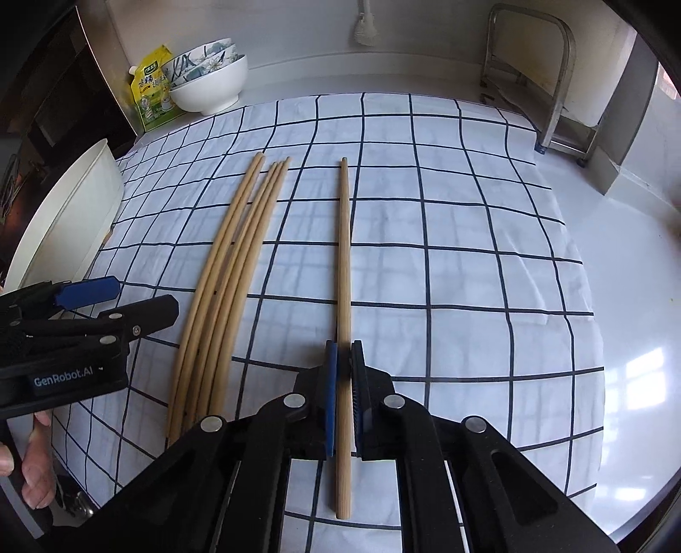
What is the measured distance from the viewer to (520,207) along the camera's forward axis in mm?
159

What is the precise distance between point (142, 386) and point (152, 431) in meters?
0.032

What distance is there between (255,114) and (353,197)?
0.183m

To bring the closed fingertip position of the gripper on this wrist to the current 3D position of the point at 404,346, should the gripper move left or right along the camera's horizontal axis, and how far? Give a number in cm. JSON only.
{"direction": "right", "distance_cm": 3.0}

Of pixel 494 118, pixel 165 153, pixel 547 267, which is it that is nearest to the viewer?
pixel 547 267

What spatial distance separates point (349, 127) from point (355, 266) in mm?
160

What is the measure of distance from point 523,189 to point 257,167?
23.0 cm

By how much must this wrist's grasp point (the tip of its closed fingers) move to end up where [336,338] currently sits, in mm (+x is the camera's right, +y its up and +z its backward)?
(-4, 11, -5)

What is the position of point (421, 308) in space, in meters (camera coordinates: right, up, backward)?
(0.043, -0.010, -0.136)

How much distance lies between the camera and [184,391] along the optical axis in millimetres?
126

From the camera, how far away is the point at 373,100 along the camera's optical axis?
0.207m

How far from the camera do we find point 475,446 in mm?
54

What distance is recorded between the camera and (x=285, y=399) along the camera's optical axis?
2.96 inches

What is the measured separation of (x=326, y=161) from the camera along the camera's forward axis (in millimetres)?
202

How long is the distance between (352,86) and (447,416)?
0.407 metres

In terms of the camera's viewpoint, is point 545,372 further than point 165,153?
No

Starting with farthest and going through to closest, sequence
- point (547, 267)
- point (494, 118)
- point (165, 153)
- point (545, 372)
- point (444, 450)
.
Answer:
point (165, 153) → point (494, 118) → point (547, 267) → point (545, 372) → point (444, 450)

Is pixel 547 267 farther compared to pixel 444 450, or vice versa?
pixel 547 267

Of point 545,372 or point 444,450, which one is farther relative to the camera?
point 545,372

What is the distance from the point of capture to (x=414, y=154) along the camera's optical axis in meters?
0.197

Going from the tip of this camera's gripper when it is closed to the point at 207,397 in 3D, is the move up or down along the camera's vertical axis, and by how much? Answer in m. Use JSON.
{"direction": "down", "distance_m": 0.023}

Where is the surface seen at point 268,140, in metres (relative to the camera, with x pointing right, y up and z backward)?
(-0.075, 0.155, -0.231)

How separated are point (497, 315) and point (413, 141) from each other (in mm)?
171

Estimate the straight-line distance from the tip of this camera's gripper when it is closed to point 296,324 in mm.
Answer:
33

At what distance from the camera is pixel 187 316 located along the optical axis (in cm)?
15.0

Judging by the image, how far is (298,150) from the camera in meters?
0.216

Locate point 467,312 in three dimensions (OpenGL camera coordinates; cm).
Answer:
(6.8, -1.2, -13.1)
